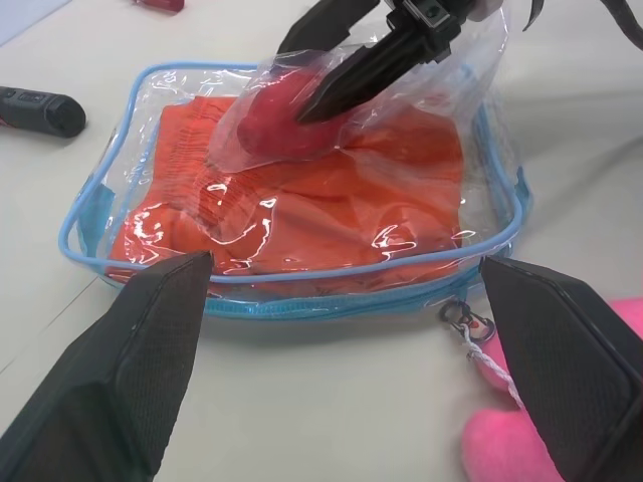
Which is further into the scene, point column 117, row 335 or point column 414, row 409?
Point column 414, row 409

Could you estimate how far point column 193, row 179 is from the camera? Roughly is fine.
About 23 centimetres

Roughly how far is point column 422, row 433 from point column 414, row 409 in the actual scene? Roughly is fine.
About 1 centimetre

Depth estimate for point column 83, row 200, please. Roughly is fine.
About 23 centimetres

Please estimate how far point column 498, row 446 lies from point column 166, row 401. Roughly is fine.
About 13 centimetres

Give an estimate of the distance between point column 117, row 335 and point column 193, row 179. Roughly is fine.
About 18 centimetres

